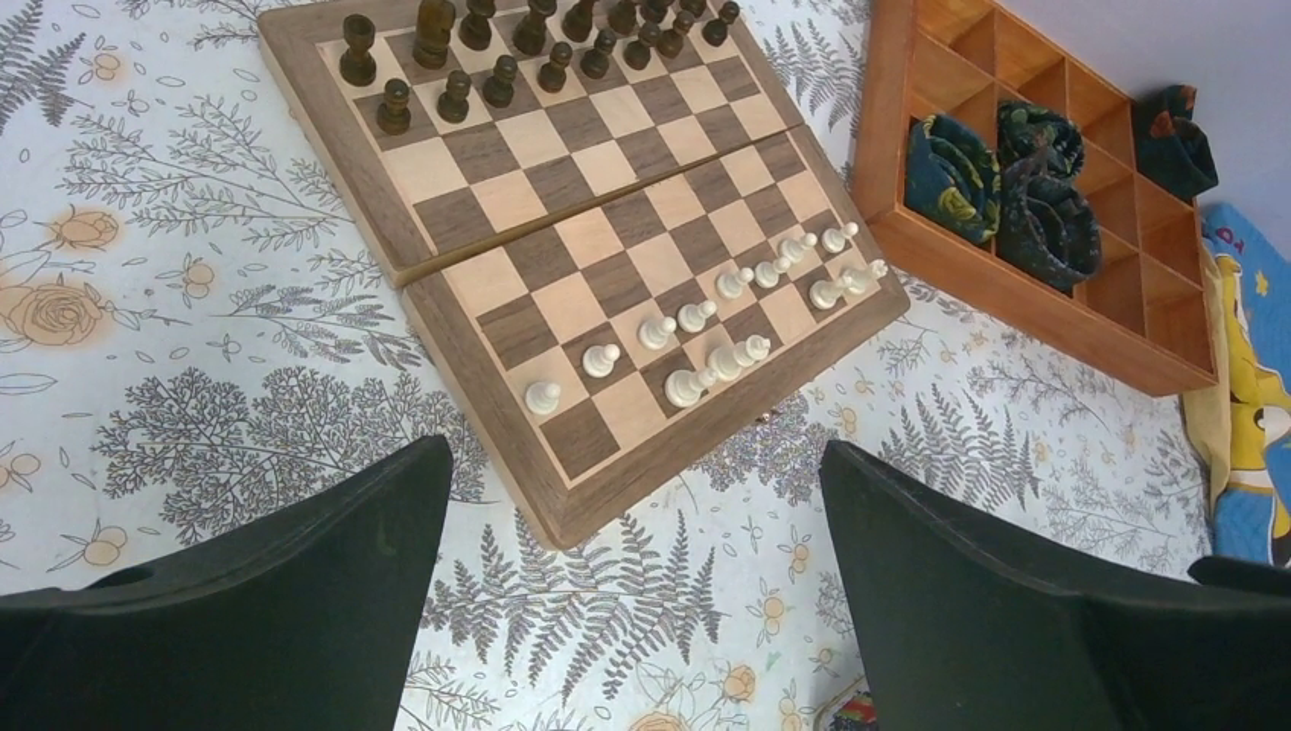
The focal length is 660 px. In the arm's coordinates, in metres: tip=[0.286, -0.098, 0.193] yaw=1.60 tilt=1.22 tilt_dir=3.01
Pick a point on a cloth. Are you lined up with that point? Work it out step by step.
Cloth: pixel (952, 166)
Where the gripper would land if lowered vertically: (484, 522)
Error right in the image ≈ 0.293 m
Error up in the image ≈ 0.251 m
Image right, in the arm's axes = (cos(yaw), sin(yaw)) = (cos(1.60), sin(1.60)) = (-0.029, 1.000)
Image up, in the arm's axes = (-sin(yaw), cos(yaw)) = (-1.000, -0.029)
Move = error right * image right + error up * image up = 0.293 * (-0.029, 1.000) + 0.251 * (-1.000, -0.029) = (-0.259, 0.286) m
New position = tip + move = (0.286, -0.098) + (-0.259, 0.286) = (0.027, 0.188) m
Length of the move = sqrt((-0.259)^2 + 0.286^2) = 0.386 m
Lined up (within 0.02 m)? 0.386 >= 0.02, so no
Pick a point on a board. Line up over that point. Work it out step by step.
Board: pixel (553, 296)
Where the gripper would land if lowered vertically: (484, 522)
Error right in the image ≈ 0.020 m
Error up in the image ≈ 0.110 m
Image right, in the arm's axes = (cos(yaw), sin(yaw)) = (cos(1.60), sin(1.60)) = (-0.029, 1.000)
Image up, in the arm's axes = (-sin(yaw), cos(yaw)) = (-1.000, -0.029)
Move = error right * image right + error up * image up = 0.020 * (-0.029, 1.000) + 0.110 * (-1.000, -0.029) = (-0.111, 0.017) m
New position = tip + move = (0.286, -0.098) + (-0.111, 0.017) = (0.175, -0.081) m
Length of the move = sqrt((-0.111)^2 + 0.017^2) = 0.112 m
Lined up to begin with (within 0.02 m)? 0.112 >= 0.02, so no
